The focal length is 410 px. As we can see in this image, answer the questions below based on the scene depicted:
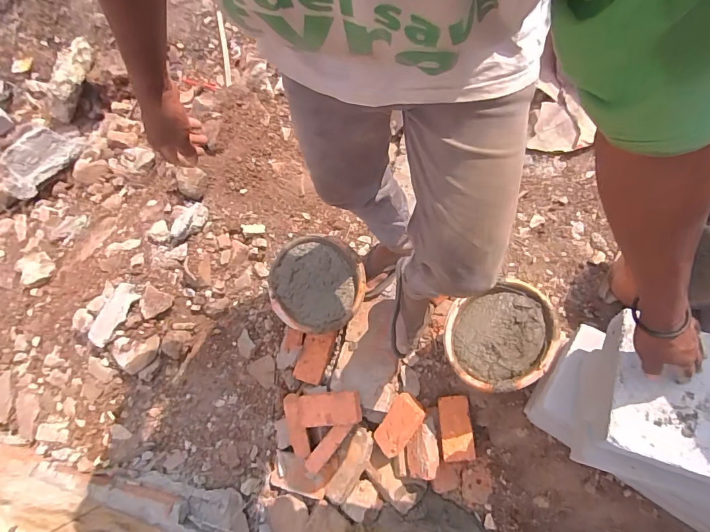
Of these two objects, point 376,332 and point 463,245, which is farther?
point 376,332

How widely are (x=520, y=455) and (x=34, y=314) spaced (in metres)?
1.296

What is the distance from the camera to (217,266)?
1.116m

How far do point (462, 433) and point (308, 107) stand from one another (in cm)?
83.2

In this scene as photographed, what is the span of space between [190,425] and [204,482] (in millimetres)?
146

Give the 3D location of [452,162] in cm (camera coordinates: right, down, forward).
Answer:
(11.9, -12.5, 48.3)

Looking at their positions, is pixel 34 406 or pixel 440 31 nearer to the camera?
pixel 440 31

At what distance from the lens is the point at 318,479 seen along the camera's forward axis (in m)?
1.057

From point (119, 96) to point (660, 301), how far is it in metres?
1.616

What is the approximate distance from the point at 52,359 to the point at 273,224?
0.656 meters

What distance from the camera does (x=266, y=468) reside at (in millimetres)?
1110

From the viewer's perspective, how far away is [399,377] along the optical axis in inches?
42.80

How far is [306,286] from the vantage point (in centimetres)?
102.1

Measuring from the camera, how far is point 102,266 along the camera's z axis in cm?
109.8

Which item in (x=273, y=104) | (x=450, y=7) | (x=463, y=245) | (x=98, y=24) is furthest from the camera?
(x=98, y=24)

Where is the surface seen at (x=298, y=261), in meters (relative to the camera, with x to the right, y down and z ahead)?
(-0.140, -0.011, 1.036)

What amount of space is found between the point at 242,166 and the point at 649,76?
3.548ft

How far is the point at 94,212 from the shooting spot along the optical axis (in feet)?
3.972

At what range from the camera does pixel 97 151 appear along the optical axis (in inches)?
51.59

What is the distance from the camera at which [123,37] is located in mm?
488

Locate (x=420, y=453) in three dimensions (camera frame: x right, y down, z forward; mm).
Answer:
(166, 468, 1005)

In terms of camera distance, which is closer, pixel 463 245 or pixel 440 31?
pixel 440 31

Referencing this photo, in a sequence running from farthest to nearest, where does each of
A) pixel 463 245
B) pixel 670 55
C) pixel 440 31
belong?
pixel 463 245
pixel 440 31
pixel 670 55
